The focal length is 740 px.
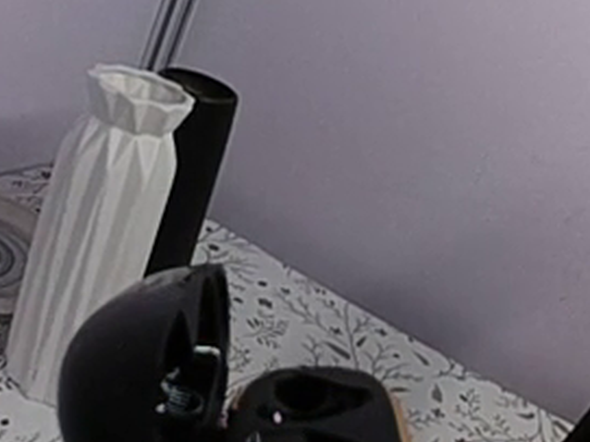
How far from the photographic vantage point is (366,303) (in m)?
0.889

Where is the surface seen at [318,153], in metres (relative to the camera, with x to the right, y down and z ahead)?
(0.028, -0.080, 0.876)

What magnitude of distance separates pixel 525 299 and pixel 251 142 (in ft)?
1.245

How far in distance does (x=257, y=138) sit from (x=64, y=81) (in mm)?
246

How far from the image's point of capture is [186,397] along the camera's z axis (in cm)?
9.4

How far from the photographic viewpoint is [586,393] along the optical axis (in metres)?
0.795

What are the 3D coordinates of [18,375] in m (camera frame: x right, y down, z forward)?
(-0.200, 0.114, 0.508)

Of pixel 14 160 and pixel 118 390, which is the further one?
pixel 14 160

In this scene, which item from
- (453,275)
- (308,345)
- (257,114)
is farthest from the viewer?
(257,114)

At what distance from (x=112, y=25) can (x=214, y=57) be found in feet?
0.464

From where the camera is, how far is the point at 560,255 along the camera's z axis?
0.779 meters

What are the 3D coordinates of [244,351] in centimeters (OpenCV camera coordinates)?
(-4.6, 12.0, 67.7)

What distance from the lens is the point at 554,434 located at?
734 millimetres

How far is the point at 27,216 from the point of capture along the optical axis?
0.696 m

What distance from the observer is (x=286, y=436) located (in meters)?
0.089

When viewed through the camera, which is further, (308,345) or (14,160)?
(14,160)

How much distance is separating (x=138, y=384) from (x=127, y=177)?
14.62 inches

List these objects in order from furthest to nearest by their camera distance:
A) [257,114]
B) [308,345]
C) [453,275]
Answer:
[257,114], [453,275], [308,345]

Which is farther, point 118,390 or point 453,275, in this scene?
point 453,275

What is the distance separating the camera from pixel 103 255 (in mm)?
464

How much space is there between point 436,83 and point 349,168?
0.144m

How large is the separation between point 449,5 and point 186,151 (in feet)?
1.190

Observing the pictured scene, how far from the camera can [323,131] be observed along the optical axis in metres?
0.869
